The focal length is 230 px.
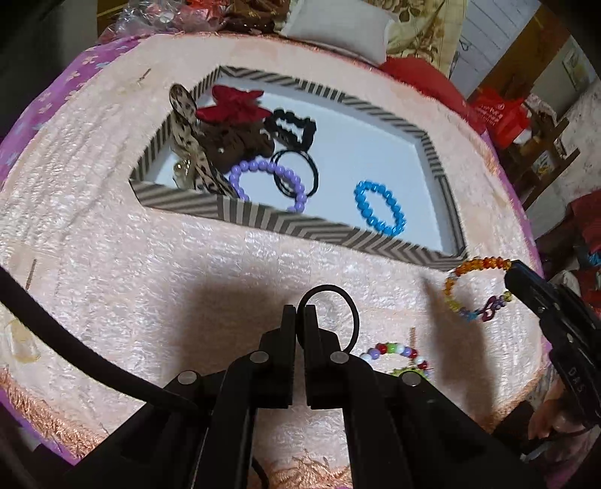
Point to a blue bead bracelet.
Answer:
[379,208]

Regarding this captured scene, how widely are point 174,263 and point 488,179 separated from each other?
64.5cm

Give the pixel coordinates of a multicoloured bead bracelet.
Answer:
(397,356)

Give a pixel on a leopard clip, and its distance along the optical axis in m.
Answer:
(191, 138), 0.175 m

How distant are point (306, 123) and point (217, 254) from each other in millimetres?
183

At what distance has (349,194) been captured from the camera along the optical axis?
22.9 cm

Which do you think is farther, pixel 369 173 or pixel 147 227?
pixel 369 173

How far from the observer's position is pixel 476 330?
8.49 inches

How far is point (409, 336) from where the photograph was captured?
188mm

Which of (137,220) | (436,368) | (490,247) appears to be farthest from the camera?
(490,247)

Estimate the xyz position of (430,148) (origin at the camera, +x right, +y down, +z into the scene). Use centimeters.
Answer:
(19.4, -15.6, 28.2)

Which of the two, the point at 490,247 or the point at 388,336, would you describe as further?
the point at 490,247

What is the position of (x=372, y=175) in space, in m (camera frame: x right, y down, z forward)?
(0.085, -0.091, 0.253)

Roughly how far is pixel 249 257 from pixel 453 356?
23.4 centimetres

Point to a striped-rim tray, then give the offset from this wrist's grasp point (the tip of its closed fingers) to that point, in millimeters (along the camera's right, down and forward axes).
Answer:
(338,234), offset (29, -49, 49)

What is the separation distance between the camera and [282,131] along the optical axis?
0.228 metres

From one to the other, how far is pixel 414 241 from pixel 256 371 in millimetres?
220

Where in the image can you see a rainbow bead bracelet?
(475, 289)

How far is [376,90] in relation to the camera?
0.393m

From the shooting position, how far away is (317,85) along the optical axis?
25.4cm

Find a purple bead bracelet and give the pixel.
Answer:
(269,180)

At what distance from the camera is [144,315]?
136 millimetres

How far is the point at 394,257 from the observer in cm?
20.9
